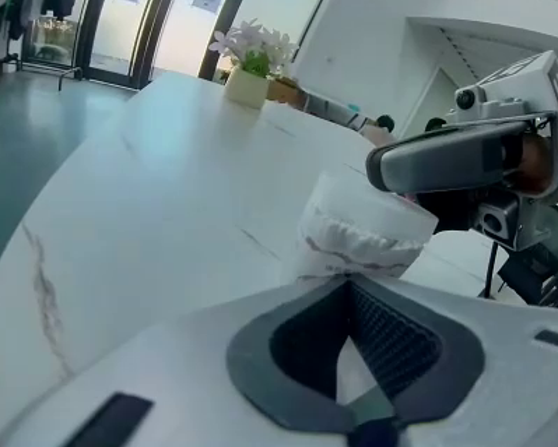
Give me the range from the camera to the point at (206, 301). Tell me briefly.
The point at (206, 301) is at a depth of 0.13 m.
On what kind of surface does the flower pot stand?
A white, marble-patterned tabletop.
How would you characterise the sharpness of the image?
The image is somewhat soft and blurred, particularly around the container near the gripper.
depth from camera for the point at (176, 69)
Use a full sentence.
The point at (176, 69) has a depth from the camera of 2.18 m.
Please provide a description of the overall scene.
A gripper with dark, textured fingers is in the foreground, close to a translucent cylindrical container with white contents. Pale flowers in a light-coloured pot stand farther back, and part of another robotic device is visible on the right. Glass doors can be seen in the background.
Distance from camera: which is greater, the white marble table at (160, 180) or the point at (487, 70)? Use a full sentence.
From the camera's viewpoint, the farther of the white marble table at (160, 180) and the point at (487, 70) is the point at (487, 70).
